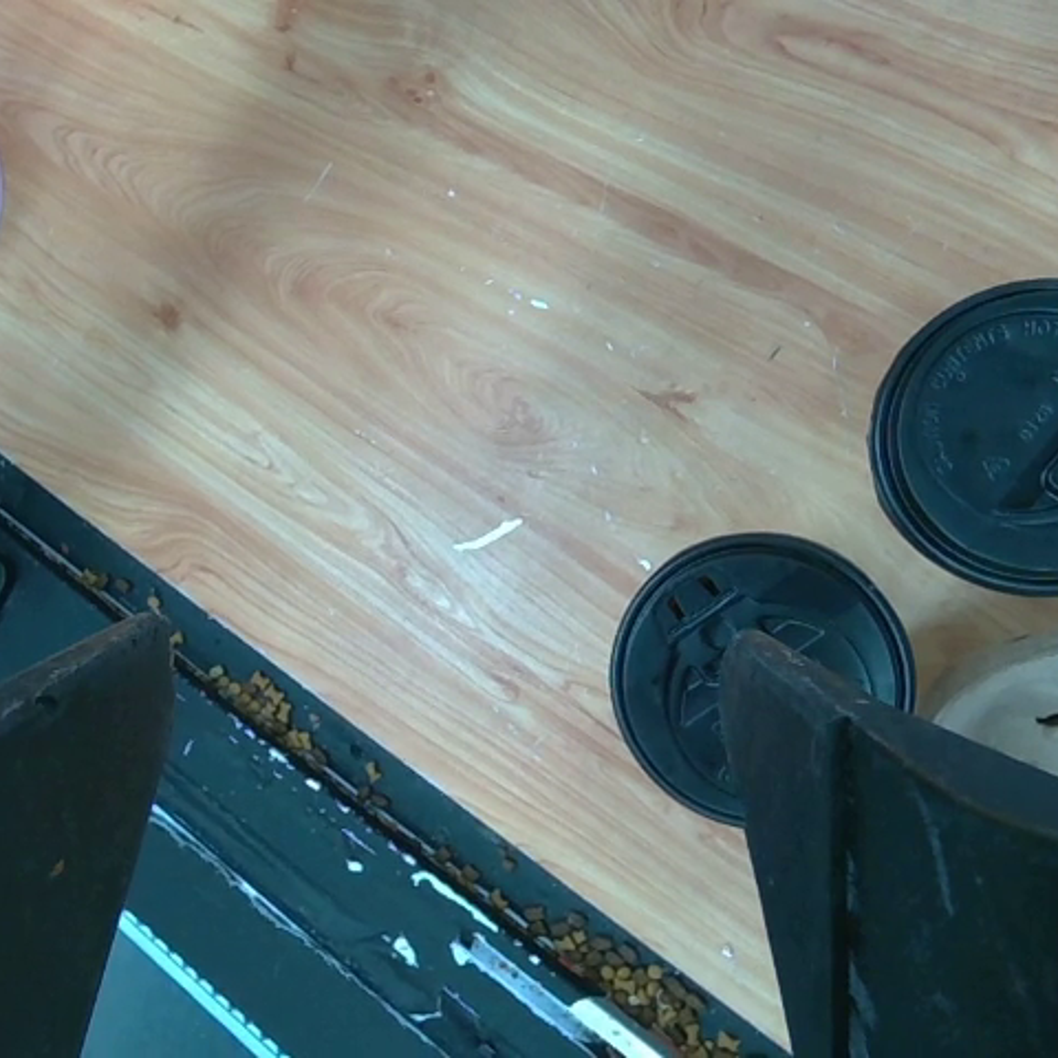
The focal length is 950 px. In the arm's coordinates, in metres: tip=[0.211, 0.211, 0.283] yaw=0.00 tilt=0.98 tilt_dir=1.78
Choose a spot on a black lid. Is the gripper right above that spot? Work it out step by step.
Black lid: pixel (1052, 428)
Where the gripper would land: (617, 614)
Gap right in the image ≈ 0.122 m
Gap up in the image ≈ 0.051 m
Image right, in the arm's axes = (cos(yaw), sin(yaw)) = (cos(0.00), sin(0.00)) = (1.000, 0.000)
Image up, in the arm's axes = (-sin(yaw), cos(yaw)) = (0.000, 1.000)
Move = gap right × image right + gap up × image up = 0.122 × (1.000, 0.000) + 0.051 × (0.000, 1.000) = (0.122, 0.051) m
Goal = tip + move = (0.211, 0.211) + (0.122, 0.051) = (0.333, 0.262) m
Distance to move = √(0.122² + 0.051²) = 0.132 m
Lined up (within 0.02 m)? 0.132 ≥ 0.02, so no
